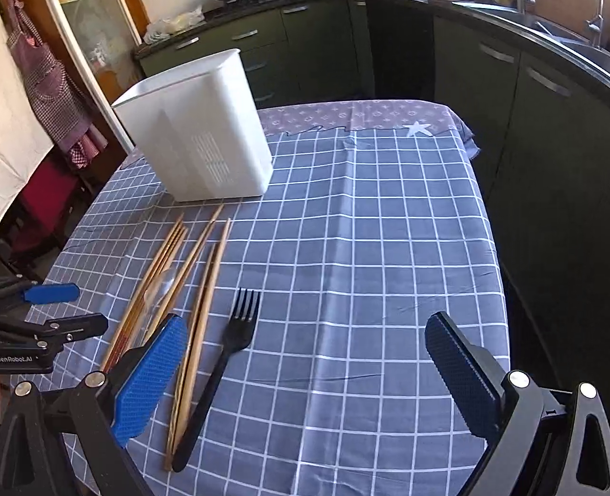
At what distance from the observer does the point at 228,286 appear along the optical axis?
0.266m

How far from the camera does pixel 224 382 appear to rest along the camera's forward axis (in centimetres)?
21.2

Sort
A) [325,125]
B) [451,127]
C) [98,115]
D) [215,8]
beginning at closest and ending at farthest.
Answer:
[451,127], [325,125], [98,115], [215,8]

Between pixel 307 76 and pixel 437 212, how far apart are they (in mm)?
1713

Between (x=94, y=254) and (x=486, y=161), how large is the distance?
3.319 feet

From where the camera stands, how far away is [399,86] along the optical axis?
3.893ft

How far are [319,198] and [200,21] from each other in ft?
6.051

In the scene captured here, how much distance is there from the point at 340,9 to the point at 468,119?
1.135 metres

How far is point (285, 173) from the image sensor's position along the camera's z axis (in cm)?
34.6

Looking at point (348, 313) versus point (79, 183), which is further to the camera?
point (79, 183)

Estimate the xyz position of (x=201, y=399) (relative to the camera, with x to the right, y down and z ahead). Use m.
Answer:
(-0.082, 0.122, 0.203)

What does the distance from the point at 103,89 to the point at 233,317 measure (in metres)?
1.383

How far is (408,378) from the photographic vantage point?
187mm

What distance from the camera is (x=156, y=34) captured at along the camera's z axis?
1.314m

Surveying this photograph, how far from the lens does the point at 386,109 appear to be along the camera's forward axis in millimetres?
392

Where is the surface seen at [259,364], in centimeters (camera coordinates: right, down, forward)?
(-3.6, 9.2, 21.7)

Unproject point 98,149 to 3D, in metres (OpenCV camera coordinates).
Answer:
(-1.014, -0.473, 1.125)

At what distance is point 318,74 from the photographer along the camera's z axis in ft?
5.316

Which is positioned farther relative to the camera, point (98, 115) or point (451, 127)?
point (98, 115)

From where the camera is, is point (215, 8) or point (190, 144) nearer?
point (190, 144)

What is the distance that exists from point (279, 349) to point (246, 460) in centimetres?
9.4

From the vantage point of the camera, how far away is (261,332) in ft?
0.766

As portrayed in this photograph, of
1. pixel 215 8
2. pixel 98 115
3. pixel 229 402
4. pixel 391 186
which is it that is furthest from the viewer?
pixel 215 8
